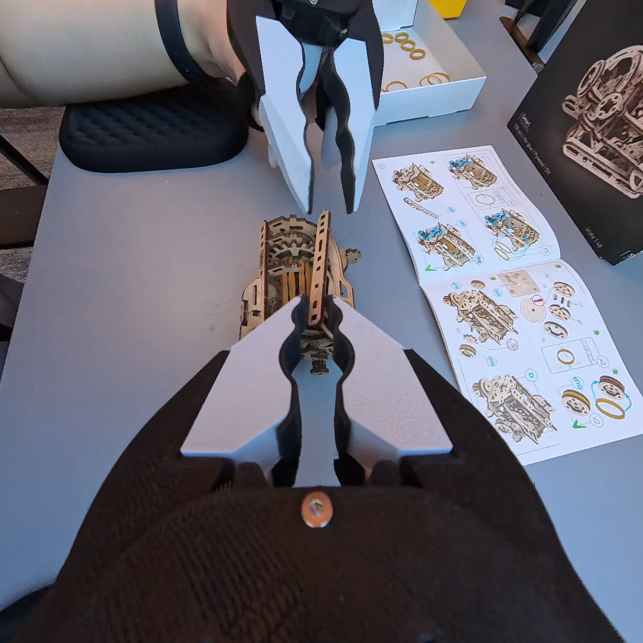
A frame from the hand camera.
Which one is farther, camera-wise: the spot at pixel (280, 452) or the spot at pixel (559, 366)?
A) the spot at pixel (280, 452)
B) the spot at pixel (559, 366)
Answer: B
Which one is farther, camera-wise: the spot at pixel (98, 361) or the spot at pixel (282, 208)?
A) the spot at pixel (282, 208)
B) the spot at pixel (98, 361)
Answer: A
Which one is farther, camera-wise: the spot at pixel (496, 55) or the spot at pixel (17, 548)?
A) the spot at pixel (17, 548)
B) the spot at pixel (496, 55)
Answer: B
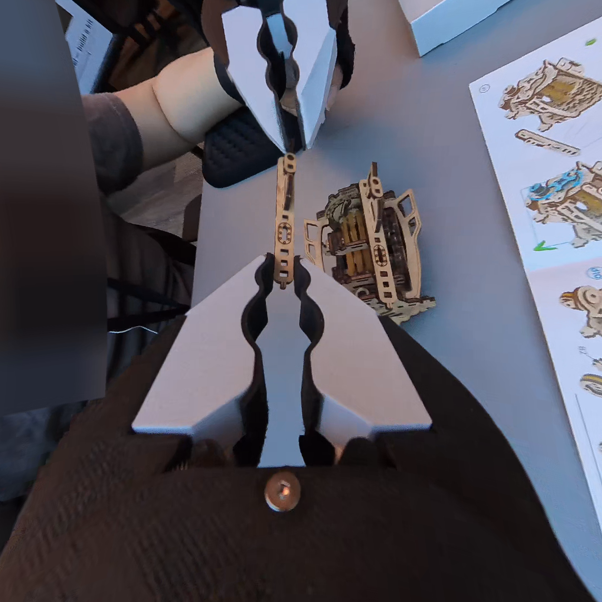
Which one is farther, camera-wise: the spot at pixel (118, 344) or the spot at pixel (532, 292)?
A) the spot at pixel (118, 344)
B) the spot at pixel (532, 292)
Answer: A
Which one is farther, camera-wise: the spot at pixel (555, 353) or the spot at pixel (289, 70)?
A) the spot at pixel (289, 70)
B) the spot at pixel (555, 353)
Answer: A
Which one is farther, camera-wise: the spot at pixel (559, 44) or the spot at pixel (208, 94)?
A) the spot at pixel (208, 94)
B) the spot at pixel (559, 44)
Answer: A
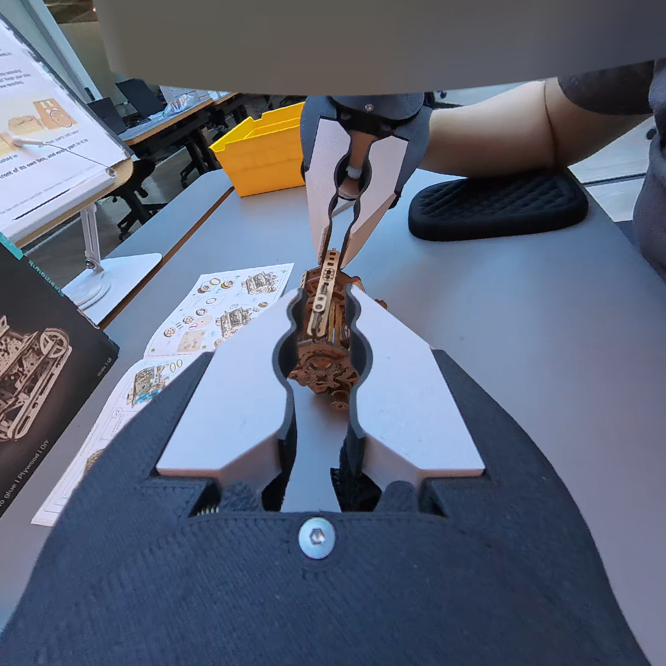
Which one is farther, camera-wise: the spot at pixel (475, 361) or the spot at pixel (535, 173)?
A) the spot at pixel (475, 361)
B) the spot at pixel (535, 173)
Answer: B
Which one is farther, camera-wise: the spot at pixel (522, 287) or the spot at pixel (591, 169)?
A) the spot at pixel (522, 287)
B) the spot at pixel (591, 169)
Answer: B
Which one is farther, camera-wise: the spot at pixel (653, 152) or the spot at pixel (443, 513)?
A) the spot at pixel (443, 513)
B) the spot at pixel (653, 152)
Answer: B
